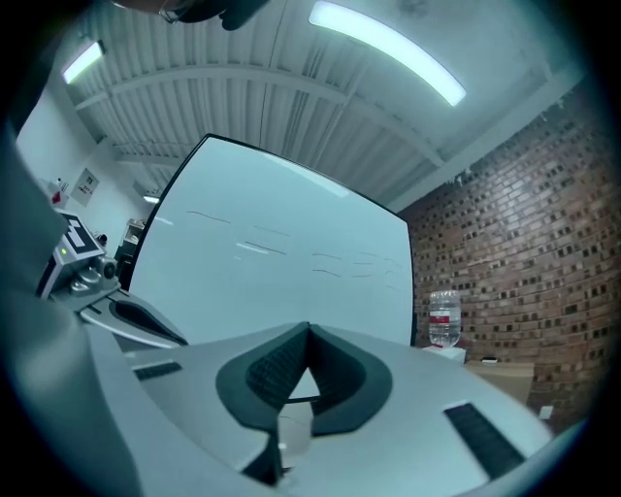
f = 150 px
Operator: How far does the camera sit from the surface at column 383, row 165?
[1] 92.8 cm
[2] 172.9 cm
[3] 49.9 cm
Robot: [2]
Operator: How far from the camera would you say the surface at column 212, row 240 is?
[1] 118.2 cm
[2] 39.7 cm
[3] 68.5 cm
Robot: [2]
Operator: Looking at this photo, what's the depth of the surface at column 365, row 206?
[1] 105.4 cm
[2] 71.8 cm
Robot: [2]
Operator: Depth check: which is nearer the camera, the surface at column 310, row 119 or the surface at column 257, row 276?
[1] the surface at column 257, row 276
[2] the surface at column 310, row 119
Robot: [1]
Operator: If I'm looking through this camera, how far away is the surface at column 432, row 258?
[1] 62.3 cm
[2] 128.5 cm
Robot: [2]
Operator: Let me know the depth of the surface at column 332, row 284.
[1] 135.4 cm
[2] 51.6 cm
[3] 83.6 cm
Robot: [2]
